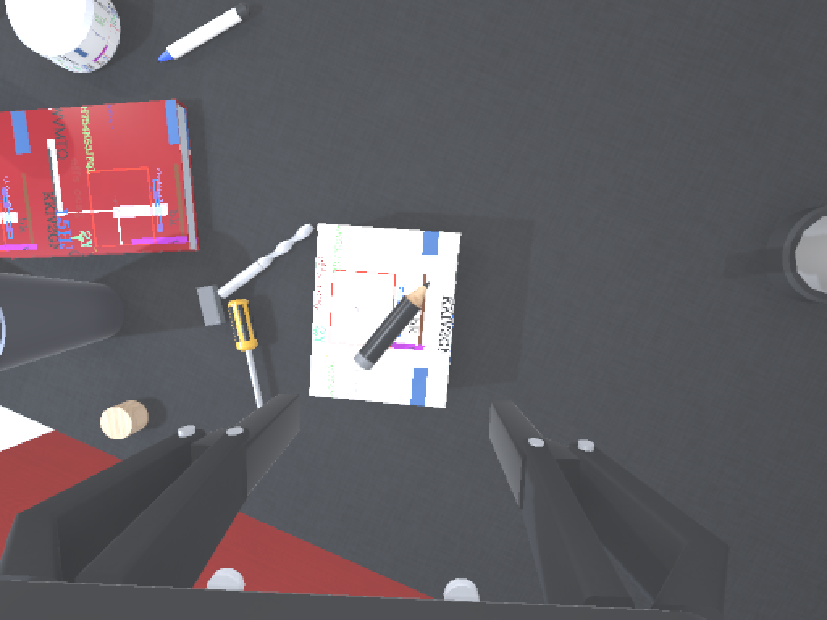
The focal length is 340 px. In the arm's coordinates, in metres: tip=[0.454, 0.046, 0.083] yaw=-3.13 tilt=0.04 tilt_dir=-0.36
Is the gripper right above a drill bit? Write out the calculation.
Drill bit: pixel (262, 262)
Spot straight below the gripper: (414, 346)
Error right in the image ≈ -0.160 m
Error up in the image ≈ 0.073 m
Image right, in the arm's axes = (cos(yaw), sin(yaw)) = (cos(-3.13), sin(-3.13)) = (-1.000, -0.012)
Image up, in the arm's axes = (-sin(yaw), cos(yaw)) = (0.012, -1.000)
Move = error right · image right + error up · image up = -0.160 · (-1.000, -0.012) + 0.073 · (0.012, -1.000) = (0.161, -0.071) m
New position = tip + move = (0.454, 0.046) + (0.161, -0.071) = (0.615, -0.025) m
Length of the move = √(0.161² + (-0.071)²) = 0.176 m
Lined up (within 0.02 m)? 0.176 ≥ 0.02, so no
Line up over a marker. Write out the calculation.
Marker: pixel (391, 328)
Spot straight below the gripper: (414, 346)
Error right in the image ≈ -0.019 m
Error up in the image ≈ 0.018 m
Image right, in the arm's axes = (cos(yaw), sin(yaw)) = (cos(-3.13), sin(-3.13)) = (-1.000, -0.012)
Image up, in the arm's axes = (-sin(yaw), cos(yaw)) = (0.012, -1.000)
Move = error right · image right + error up · image up = -0.019 · (-1.000, -0.012) + 0.018 · (0.012, -1.000) = (0.019, -0.018) m
New position = tip + move = (0.454, 0.046) + (0.019, -0.018) = (0.473, 0.028) m
Length of the move = √(0.019² + (-0.018)²) = 0.026 m
Lined up to begin with (within 0.02 m)? 0.026 ≥ 0.02, so no
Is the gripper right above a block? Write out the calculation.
Block: pixel (210, 305)
Spot straight below the gripper: (414, 346)
Error right in the image ≈ -0.214 m
Error up in the image ≈ 0.027 m
Image right, in the arm's axes = (cos(yaw), sin(yaw)) = (cos(-3.13), sin(-3.13)) = (-1.000, -0.012)
Image up, in the arm's axes = (-sin(yaw), cos(yaw)) = (0.012, -1.000)
Move = error right · image right + error up · image up = -0.214 · (-1.000, -0.012) + 0.027 · (0.012, -1.000) = (0.214, -0.024) m
New position = tip + move = (0.454, 0.046) + (0.214, -0.024) = (0.668, 0.022) m
Length of the move = √(0.214² + (-0.024)²) = 0.215 m
Lined up (within 0.02 m)? 0.215 ≥ 0.02, so no
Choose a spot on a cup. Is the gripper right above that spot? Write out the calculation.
Cup: pixel (52, 317)
Spot straight below the gripper: (414, 346)
Error right in the image ≈ -0.310 m
Error up in the image ≈ 0.021 m
Image right, in the arm's axes = (cos(yaw), sin(yaw)) = (cos(-3.13), sin(-3.13)) = (-1.000, -0.012)
Image up, in the arm's axes = (-sin(yaw), cos(yaw)) = (0.012, -1.000)
Move = error right · image right + error up · image up = -0.310 · (-1.000, -0.012) + 0.021 · (0.012, -1.000) = (0.310, -0.017) m
New position = tip + move = (0.454, 0.046) + (0.310, -0.017) = (0.764, 0.029) m
Length of the move = √(0.310² + (-0.017)²) = 0.310 m
Lined up (within 0.02 m)? 0.310 ≥ 0.02, so no
